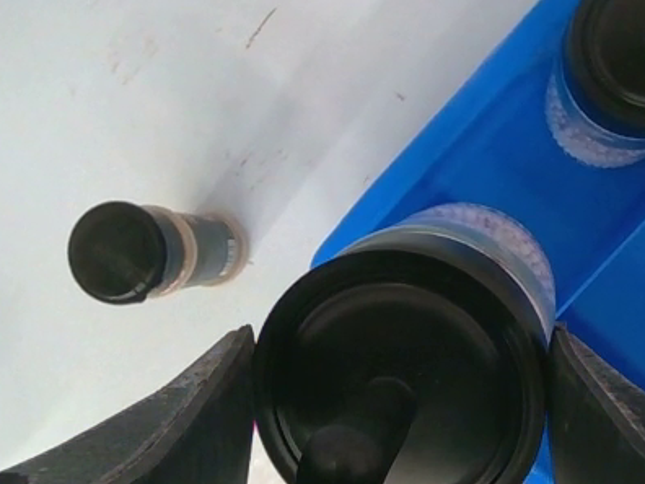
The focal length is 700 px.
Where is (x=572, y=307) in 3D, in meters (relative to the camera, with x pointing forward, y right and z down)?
(0.340, 0.126, 0.033)

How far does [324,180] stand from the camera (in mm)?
375

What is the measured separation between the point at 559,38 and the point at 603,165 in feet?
0.269

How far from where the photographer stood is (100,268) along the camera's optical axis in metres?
0.289

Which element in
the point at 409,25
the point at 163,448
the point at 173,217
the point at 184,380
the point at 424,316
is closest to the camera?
the point at 163,448

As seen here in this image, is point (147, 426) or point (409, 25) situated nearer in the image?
point (147, 426)

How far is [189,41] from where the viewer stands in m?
0.392

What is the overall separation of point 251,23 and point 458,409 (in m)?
0.297

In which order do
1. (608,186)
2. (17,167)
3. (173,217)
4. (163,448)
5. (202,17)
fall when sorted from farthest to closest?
(17,167)
(202,17)
(608,186)
(173,217)
(163,448)

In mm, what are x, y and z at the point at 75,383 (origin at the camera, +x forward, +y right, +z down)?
(409, -136, 80)

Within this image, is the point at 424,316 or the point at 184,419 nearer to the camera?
the point at 184,419

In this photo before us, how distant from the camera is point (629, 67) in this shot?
0.232m

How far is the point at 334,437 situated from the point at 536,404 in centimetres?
4.6

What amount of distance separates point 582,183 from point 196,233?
187 mm

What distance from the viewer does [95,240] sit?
290mm

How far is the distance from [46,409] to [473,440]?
0.338m

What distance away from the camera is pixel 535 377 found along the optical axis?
13.1 cm

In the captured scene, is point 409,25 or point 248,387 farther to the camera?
point 409,25

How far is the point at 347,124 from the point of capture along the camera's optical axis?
0.372 meters

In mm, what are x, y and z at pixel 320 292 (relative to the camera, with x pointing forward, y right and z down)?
(140, 0, 10)

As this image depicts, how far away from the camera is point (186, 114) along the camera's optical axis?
39.2 cm

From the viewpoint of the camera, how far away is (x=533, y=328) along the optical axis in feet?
0.443

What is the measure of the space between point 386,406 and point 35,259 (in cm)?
33.9
